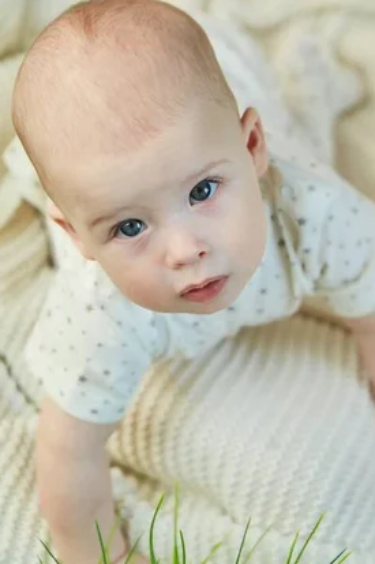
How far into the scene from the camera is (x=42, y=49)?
666 mm

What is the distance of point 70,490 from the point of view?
0.87 metres

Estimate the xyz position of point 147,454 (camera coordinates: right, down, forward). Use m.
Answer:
(-0.04, 0.17, 0.96)

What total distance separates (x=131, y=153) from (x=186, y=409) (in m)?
0.38

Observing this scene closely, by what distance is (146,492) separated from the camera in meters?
0.98

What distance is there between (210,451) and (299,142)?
34cm

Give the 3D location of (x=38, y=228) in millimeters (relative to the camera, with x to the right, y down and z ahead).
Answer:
(-171, -61, 1097)

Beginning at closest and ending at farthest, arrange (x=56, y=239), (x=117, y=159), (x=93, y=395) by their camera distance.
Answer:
(x=117, y=159) → (x=93, y=395) → (x=56, y=239)

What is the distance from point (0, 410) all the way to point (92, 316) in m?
0.23

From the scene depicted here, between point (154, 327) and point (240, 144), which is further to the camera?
point (154, 327)

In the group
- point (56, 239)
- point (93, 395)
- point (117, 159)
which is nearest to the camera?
point (117, 159)

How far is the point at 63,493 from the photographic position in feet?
2.86

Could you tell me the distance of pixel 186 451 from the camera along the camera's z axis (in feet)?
3.07

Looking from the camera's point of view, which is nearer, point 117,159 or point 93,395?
point 117,159

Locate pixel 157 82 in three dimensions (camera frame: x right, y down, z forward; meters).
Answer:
(-0.02, -0.13, 0.64)

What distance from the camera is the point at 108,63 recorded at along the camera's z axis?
0.64 meters

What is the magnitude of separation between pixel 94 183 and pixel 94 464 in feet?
1.05

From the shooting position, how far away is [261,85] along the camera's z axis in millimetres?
1049

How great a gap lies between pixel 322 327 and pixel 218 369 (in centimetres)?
14

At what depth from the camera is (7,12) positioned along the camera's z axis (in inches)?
45.2

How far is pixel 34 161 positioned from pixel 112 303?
160mm

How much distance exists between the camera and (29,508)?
3.11 ft

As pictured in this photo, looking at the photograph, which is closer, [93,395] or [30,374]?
[93,395]
